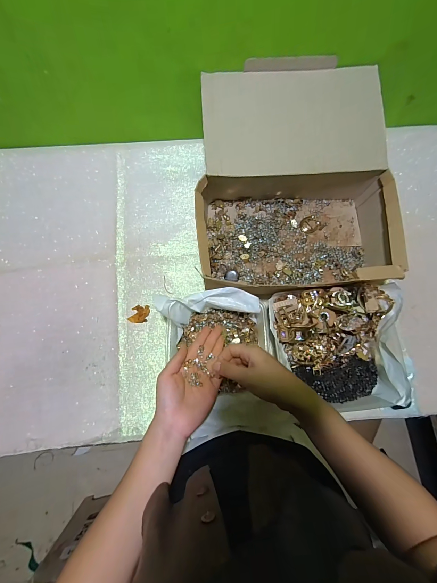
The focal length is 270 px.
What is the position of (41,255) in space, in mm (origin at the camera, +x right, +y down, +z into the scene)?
(-343, -69, 514)

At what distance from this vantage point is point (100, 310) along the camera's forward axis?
0.50 m

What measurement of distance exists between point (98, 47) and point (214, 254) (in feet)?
1.25

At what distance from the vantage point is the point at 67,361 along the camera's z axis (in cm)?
47.3

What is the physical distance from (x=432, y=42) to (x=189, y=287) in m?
0.64

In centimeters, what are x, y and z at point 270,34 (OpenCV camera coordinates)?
(8.3, -40.6, 42.0)

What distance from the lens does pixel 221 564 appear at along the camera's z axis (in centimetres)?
18.4

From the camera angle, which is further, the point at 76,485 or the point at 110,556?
the point at 76,485

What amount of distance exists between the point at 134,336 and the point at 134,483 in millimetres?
234

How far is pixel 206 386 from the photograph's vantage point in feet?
1.22

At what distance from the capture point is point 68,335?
48.4 cm

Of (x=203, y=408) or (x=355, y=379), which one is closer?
(x=203, y=408)

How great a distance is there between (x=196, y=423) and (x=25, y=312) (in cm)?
38.4

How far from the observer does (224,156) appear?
0.46 m

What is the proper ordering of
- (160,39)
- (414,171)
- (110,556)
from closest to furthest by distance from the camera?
(110,556) < (160,39) < (414,171)

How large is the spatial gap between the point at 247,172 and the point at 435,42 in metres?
0.43

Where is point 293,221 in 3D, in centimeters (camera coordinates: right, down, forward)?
(15.3, -14.5, 54.6)

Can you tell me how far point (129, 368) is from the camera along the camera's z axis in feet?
1.56

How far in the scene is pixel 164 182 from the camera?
56.5cm

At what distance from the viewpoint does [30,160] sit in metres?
0.56

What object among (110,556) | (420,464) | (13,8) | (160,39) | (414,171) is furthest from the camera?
(420,464)

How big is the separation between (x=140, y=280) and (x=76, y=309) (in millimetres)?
129

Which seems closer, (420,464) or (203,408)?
(203,408)
